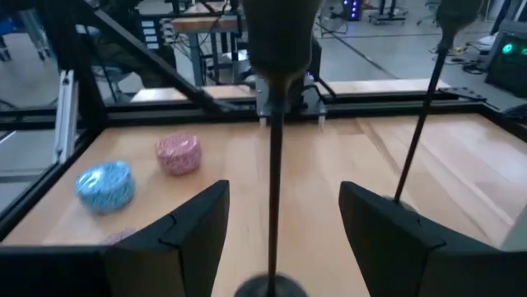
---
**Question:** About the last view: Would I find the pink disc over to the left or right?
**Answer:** left

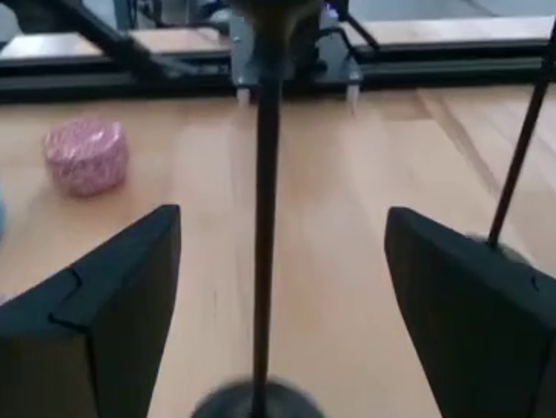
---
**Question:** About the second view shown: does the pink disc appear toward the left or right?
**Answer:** left

